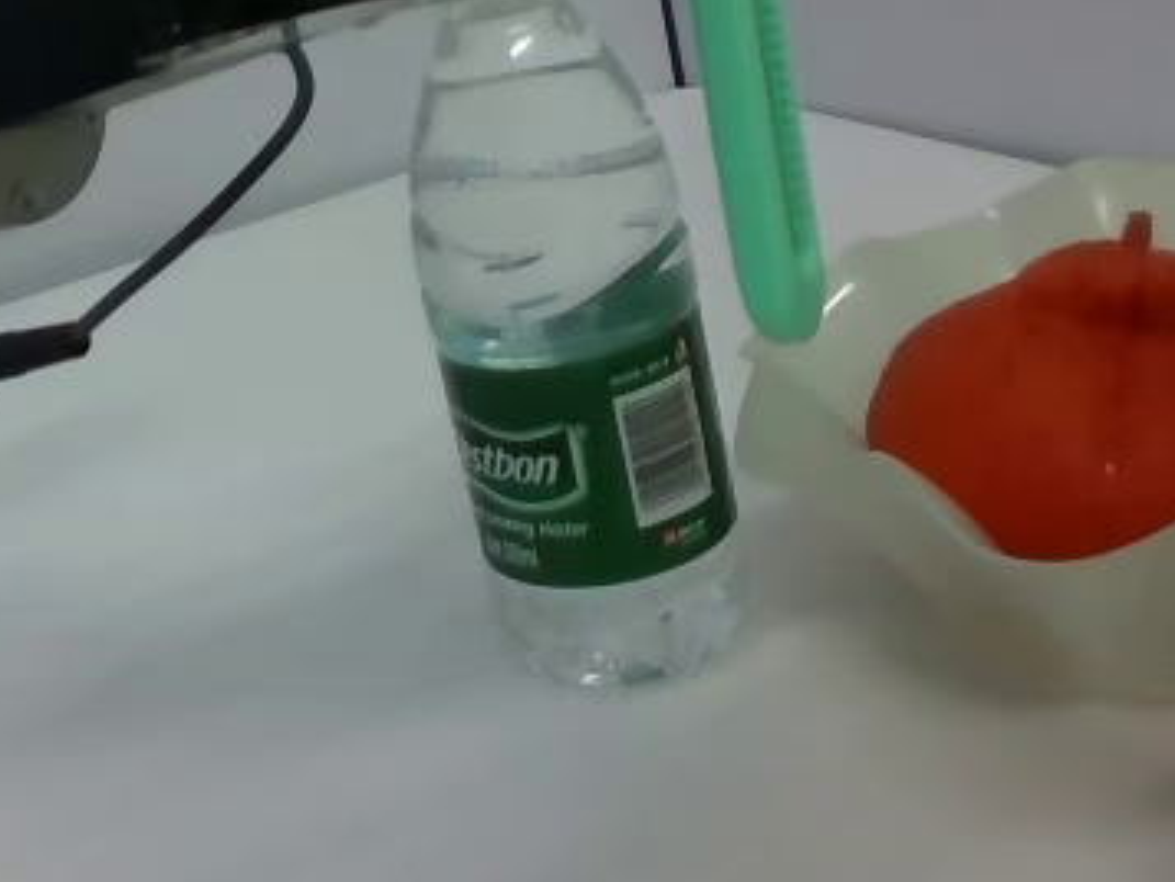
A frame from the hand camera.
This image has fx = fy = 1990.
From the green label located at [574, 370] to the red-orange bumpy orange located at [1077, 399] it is eleven centimetres.
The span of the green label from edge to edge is six centimetres.
